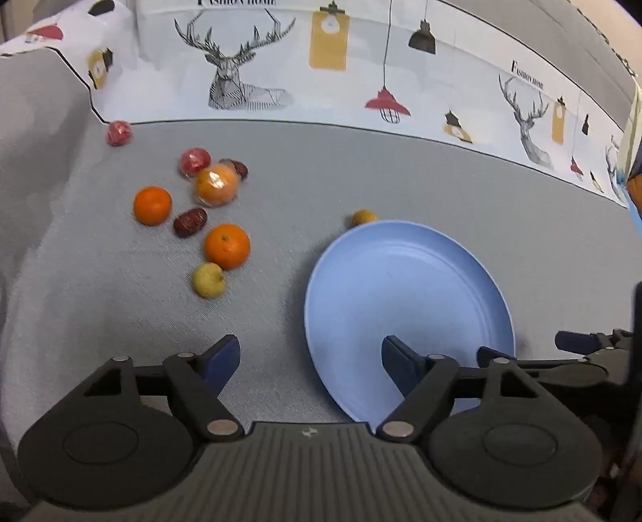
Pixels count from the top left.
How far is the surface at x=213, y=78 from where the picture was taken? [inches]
Its depth is about 14.6 inches.

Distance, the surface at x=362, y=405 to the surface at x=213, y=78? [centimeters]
46.4 centimeters or so.

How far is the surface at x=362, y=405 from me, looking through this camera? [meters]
Approximately 0.199 meters.

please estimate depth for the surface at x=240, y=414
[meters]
It's about 0.188 meters away.

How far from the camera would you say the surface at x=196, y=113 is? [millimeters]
The depth is 349 millimeters.

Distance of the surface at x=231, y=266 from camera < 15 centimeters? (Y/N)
N.

